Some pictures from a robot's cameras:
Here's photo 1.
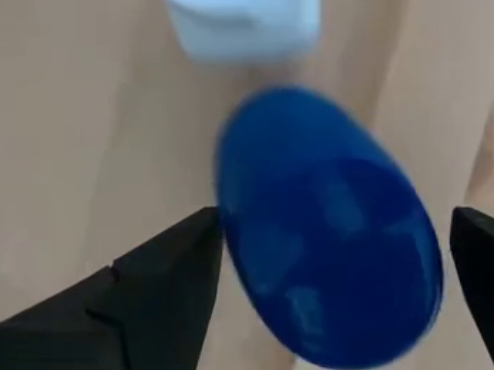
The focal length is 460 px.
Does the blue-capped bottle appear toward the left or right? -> right
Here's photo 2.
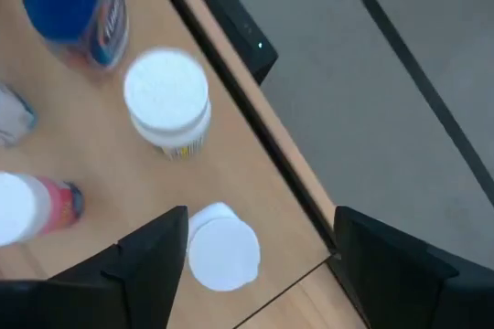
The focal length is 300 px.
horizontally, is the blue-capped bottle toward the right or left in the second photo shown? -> left
